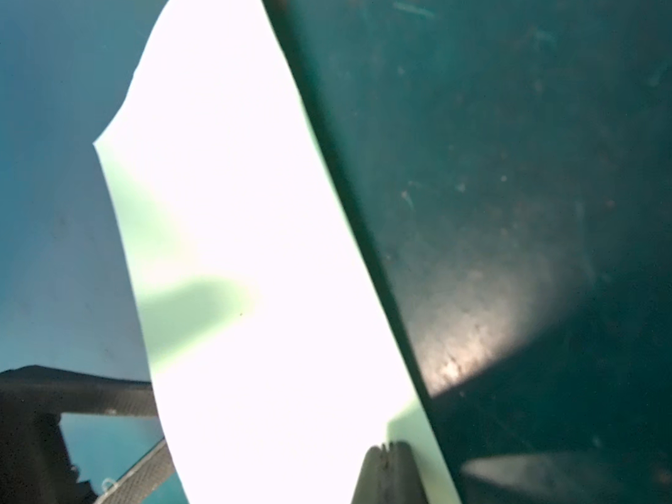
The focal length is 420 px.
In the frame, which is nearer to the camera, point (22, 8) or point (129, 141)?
point (129, 141)

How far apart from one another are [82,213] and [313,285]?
0.126m

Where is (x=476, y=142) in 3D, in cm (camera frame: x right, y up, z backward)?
(2.4, 1.7, -6.8)

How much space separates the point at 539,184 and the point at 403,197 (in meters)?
0.025

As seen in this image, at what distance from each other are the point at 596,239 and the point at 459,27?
0.125 ft

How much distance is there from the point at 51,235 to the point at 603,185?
8.95 inches

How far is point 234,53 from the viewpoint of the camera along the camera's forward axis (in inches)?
3.92

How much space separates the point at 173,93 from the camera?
11.9 centimetres

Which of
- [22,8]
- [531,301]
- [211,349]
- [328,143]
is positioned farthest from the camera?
[22,8]

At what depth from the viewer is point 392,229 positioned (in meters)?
0.083

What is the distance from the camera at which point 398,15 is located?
0.072 metres

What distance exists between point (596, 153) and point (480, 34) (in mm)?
25

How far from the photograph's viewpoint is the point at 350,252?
0.091 meters

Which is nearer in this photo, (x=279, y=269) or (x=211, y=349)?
(x=279, y=269)

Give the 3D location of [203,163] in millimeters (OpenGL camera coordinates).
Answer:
(-35, 23, -117)

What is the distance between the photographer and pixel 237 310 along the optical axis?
124 mm

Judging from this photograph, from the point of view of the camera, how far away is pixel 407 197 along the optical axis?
0.261ft

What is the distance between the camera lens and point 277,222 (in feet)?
0.343

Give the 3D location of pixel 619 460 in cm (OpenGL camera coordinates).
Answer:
(4.6, -3.1, -6.5)

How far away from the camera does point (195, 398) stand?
0.149 m

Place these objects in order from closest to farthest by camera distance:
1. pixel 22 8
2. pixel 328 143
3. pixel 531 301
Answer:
pixel 531 301, pixel 328 143, pixel 22 8

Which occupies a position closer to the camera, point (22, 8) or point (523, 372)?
point (523, 372)
